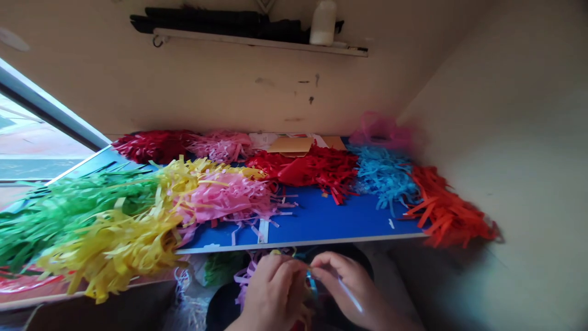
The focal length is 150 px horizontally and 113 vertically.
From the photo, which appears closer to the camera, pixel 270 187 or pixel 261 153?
pixel 270 187

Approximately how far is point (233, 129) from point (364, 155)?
1.935ft

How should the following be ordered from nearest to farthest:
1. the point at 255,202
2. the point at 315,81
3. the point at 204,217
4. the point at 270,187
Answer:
the point at 204,217, the point at 255,202, the point at 270,187, the point at 315,81

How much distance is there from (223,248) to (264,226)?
0.098 m

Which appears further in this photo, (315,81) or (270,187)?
(315,81)

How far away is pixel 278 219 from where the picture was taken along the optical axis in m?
0.376

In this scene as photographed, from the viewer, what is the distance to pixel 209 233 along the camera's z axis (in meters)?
0.339

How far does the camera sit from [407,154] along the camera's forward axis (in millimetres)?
623

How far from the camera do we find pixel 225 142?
1.751ft

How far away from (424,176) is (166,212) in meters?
0.771

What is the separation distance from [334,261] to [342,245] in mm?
228

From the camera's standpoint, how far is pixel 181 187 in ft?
1.226

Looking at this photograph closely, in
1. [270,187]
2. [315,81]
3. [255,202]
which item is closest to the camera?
[255,202]

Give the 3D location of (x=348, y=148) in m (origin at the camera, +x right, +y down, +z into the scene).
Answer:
(0.220, -0.099, 0.628)

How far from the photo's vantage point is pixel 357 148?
587mm

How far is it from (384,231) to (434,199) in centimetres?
19.7

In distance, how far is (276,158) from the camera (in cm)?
50.1

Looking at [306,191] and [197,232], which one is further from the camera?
[306,191]

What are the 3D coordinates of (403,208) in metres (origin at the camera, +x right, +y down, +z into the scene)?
(0.310, 0.170, 0.425)

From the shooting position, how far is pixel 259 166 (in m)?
0.480

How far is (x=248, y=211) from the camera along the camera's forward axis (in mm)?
374

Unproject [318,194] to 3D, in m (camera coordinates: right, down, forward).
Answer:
(0.063, 0.117, 0.446)

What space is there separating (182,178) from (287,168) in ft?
0.931
